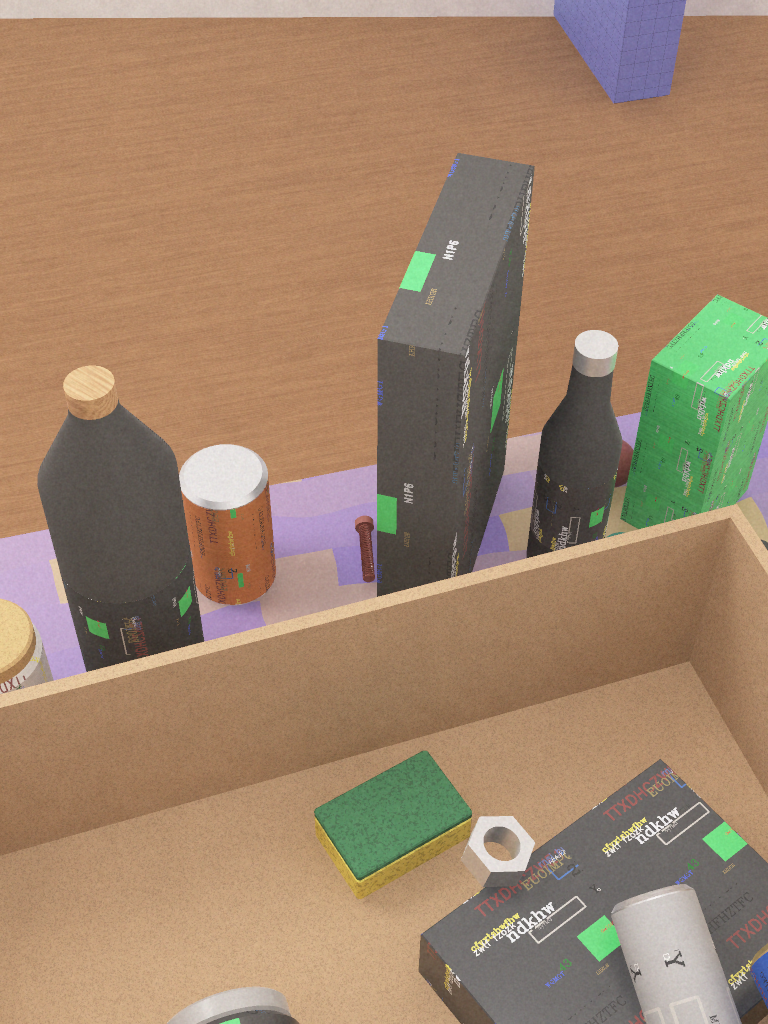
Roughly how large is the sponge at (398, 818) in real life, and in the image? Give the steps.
Physical size ≈ 9.6 cm
Edges: (331, 858), (454, 787)
Apparent size = √((454 − 331)² + (858 − 787)²) = 142 px
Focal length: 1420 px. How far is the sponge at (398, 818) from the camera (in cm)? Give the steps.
Distance from the camera = focal length × physical size ÷ apparent size = 1420 × 9.6 ÷ 142 = 96.0 cm
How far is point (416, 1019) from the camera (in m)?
0.901
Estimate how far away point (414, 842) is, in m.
0.945
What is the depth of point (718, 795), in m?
1.008
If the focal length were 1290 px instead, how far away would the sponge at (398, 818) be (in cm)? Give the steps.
Distance from the camera = focal length × physical size ÷ apparent size = 1290 × 9.6 ÷ 142 = 87.2 cm
